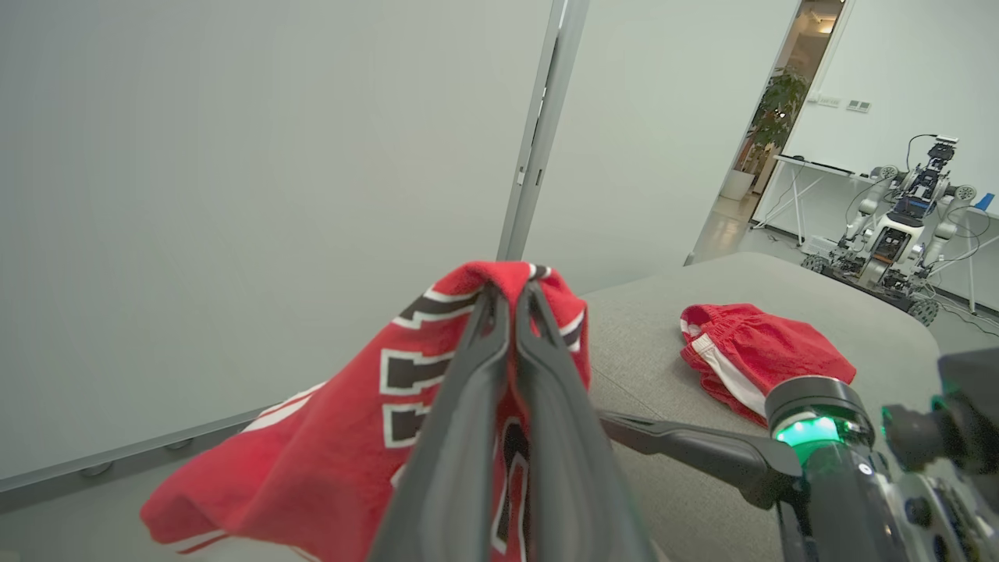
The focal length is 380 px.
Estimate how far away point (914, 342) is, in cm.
71.4
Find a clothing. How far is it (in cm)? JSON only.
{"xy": [751, 350], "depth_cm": 42.0}
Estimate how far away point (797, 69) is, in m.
3.594
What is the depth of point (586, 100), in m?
0.784
